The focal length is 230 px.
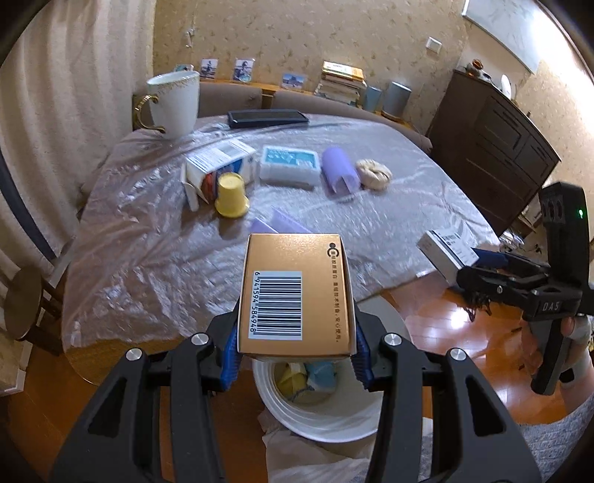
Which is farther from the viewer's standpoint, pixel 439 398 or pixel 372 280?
pixel 372 280

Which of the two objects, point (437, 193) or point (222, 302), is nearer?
point (222, 302)

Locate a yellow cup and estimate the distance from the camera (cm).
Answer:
[231, 195], 21.7 cm

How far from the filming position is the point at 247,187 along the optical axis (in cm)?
27.5

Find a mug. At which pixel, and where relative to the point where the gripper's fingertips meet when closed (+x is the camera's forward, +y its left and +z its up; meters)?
(175, 104), offset (0.138, 0.184, 0.248)

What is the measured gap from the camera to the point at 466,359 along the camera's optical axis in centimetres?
5.5

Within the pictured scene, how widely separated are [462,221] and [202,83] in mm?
1434

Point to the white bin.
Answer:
(319, 420)

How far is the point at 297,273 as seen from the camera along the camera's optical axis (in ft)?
0.283

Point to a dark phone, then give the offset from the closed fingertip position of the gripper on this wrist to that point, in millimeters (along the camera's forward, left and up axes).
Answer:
(267,117), offset (255, 50, 273)

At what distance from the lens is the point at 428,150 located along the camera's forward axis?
1084 millimetres

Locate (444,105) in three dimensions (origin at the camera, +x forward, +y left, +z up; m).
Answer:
(0.981, -0.919, 0.840)

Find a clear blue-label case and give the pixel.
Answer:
[290, 164]

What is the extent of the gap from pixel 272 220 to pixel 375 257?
0.119 m

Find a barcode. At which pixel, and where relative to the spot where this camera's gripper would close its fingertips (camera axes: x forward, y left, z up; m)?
(295, 294), offset (-0.049, -0.001, 0.016)

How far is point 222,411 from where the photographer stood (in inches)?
5.16

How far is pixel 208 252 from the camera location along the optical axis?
0.690ft

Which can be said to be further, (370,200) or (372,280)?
(370,200)

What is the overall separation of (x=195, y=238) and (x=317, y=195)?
0.519ft

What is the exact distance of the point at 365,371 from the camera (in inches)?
2.49

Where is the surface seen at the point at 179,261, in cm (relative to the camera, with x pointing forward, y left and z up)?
(19.8, 11.0, -1.7)

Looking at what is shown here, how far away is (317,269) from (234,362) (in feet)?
0.153

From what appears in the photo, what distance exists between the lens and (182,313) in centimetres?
16.9
